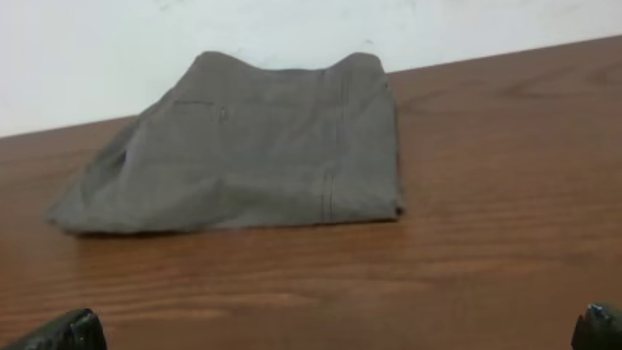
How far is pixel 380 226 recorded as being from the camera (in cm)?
37.1

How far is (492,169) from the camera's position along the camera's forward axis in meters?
0.402

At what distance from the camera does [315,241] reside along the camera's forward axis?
1.216 feet

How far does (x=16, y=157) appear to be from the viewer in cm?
59.0

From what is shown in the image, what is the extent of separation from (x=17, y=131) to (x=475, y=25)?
0.576 m

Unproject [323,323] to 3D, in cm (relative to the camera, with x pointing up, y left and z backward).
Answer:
(-9.1, -0.8, -30.9)

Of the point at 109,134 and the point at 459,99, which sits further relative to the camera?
the point at 109,134

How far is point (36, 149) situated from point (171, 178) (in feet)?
0.873

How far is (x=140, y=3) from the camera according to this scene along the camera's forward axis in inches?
21.90

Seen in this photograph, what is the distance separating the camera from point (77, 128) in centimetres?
62.6

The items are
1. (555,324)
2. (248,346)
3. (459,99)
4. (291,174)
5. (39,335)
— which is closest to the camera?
(39,335)

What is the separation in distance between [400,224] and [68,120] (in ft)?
1.524

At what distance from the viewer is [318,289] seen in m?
0.333

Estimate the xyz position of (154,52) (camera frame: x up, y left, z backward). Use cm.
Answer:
(14.2, 18.1, -58.5)

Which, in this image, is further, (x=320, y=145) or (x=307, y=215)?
(x=320, y=145)

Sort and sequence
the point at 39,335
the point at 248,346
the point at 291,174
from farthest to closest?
the point at 291,174 > the point at 248,346 > the point at 39,335

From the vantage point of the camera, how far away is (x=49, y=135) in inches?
24.55

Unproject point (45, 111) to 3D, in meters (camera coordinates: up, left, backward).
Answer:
(0.079, 0.326, -0.628)

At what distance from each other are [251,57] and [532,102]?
314 millimetres

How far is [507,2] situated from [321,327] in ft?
1.418

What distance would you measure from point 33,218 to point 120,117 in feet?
0.637

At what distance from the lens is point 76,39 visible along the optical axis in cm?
57.8

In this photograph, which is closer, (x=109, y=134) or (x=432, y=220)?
(x=432, y=220)
